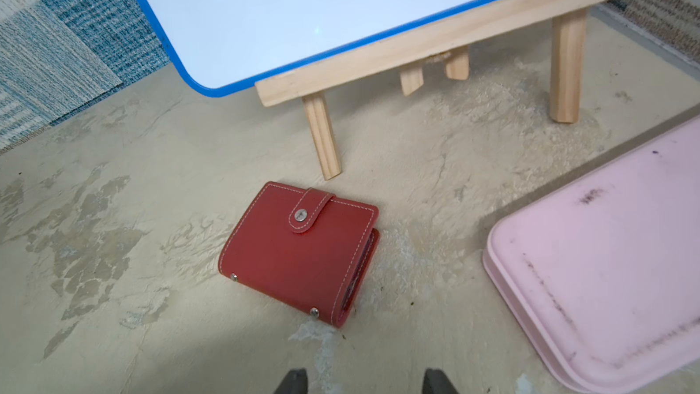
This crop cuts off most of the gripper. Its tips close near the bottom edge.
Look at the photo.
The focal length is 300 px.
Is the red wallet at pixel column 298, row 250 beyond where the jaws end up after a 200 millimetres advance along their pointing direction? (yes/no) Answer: No.
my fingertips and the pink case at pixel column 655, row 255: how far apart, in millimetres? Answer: That's about 152 millimetres.
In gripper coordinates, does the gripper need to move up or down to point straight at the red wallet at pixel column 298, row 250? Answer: Go down.
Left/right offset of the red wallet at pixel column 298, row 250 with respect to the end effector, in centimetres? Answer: It comes to 4.8 centimetres to the left.
